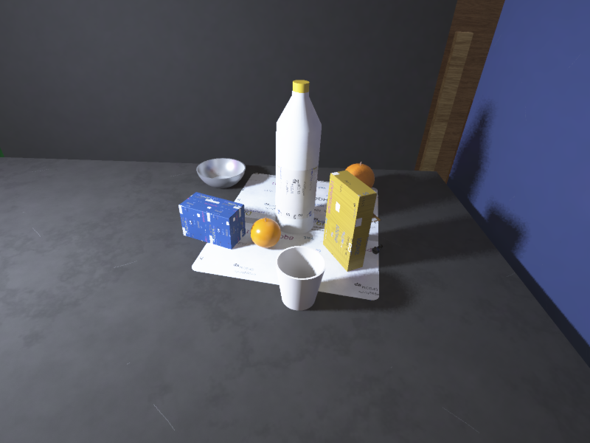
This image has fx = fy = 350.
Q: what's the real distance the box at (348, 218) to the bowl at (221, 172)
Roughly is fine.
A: They're about 484 mm apart.
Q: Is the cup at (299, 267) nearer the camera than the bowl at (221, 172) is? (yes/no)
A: yes
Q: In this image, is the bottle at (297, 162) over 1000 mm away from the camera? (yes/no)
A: no
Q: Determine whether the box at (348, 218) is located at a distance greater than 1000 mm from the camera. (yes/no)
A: no
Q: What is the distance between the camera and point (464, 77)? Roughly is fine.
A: Depth: 2241 mm.
